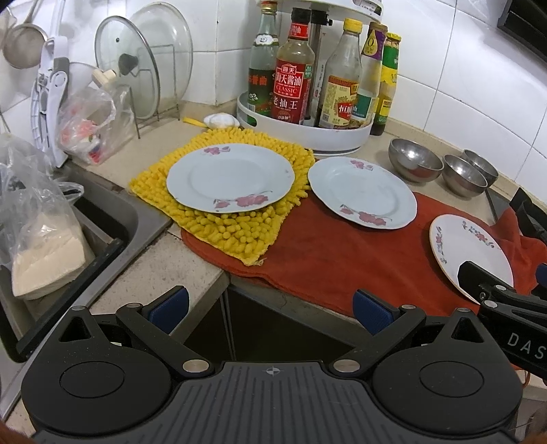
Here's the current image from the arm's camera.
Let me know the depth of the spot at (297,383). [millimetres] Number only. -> 54
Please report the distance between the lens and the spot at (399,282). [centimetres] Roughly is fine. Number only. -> 26
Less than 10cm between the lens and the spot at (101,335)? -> Yes
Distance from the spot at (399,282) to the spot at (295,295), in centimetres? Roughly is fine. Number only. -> 12
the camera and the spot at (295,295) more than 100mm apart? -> Yes
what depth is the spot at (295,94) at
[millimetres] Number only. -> 378
